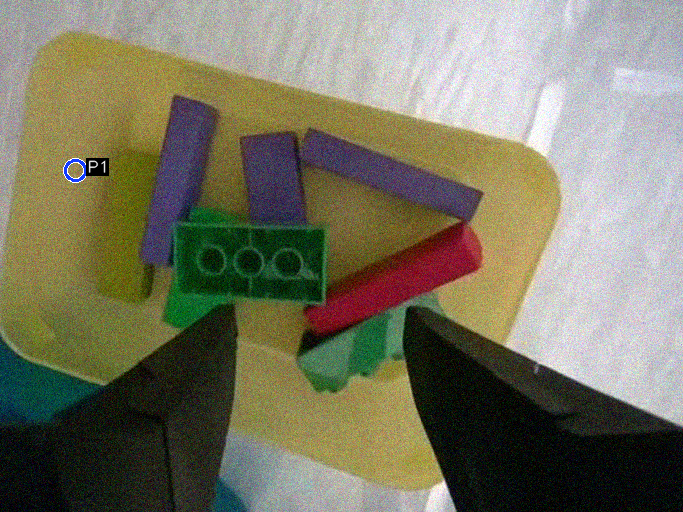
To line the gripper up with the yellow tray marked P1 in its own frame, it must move 1.8 centimetres up.
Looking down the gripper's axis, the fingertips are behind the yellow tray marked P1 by 12.1 centimetres.
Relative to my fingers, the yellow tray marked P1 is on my left.
